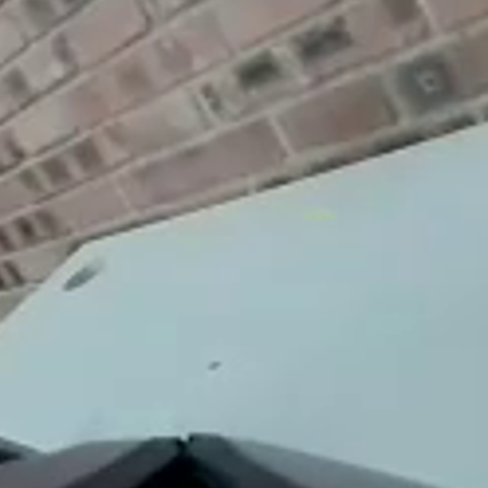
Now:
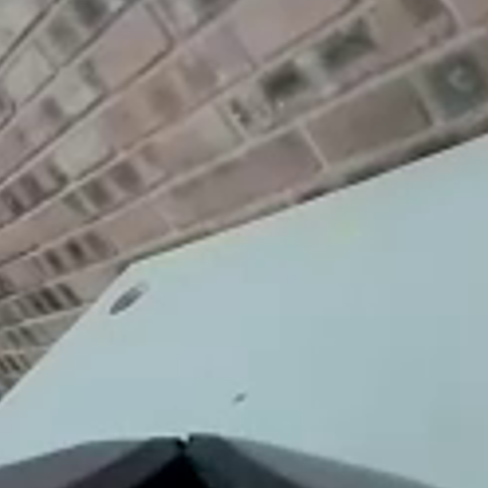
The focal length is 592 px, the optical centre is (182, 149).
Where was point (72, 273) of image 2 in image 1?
[19, 251]
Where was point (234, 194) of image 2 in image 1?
[196, 179]
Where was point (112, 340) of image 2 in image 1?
[68, 319]
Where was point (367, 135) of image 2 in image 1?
[335, 128]
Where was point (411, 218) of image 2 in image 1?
[378, 205]
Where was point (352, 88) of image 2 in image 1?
[325, 81]
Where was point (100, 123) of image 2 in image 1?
[66, 100]
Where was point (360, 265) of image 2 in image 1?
[329, 246]
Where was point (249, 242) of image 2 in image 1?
[211, 224]
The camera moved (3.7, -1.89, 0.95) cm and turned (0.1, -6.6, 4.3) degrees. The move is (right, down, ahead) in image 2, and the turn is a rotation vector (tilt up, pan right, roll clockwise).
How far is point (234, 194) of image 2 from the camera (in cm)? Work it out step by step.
In image 1: (196, 179)
Lens distortion: small
With the camera's turn undone = (196, 179) rotated by (-0.1, 6.6, -4.3) degrees = (267, 177)
Disparity in x = 267 - 234 = 33 px
Pixels from centre = 267 - 182 = 85 px
Depth = (focal length · move right - pixels from centre · move ahead) / disparity = (592 · 3.7 - 85 · 0.95) / 33 = (2190.4 - 80.75) / 33 = 2109.65 / 33 = 63.9 cm
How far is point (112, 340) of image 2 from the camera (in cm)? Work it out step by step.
In image 1: (68, 319)
Lens distortion: too large to triangulate
Estimated depth ≈ 58.7 cm
